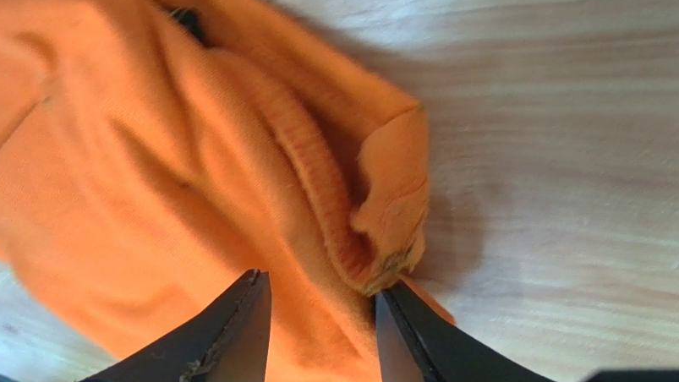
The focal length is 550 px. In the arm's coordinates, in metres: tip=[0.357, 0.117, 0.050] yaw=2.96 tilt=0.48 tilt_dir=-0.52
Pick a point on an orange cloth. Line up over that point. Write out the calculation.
Orange cloth: at (177, 161)
Going straight down, the gripper lands at: (319, 280)
Offset right in the picture: about -0.049 m
Offset up in the picture: about 0.021 m
Picture right, in the arm's axes = (cos(yaw), sin(yaw)) = (cos(2.96), sin(2.96)) = (-0.984, 0.181)
Picture up, in the arm's axes = (-sin(yaw), cos(yaw)) = (-0.181, -0.984)
Move = offset right * picture right + offset up * picture up = -0.049 * (-0.984, 0.181) + 0.021 * (-0.181, -0.984) = (0.044, -0.030) m
Goal = tip + move = (0.357, 0.117) + (0.044, -0.030) = (0.401, 0.087) m
Length of the move = sqrt(0.044^2 + (-0.030)^2) = 0.053 m
Lined up before the move (within 0.02 m)? 0.053 >= 0.02, so no
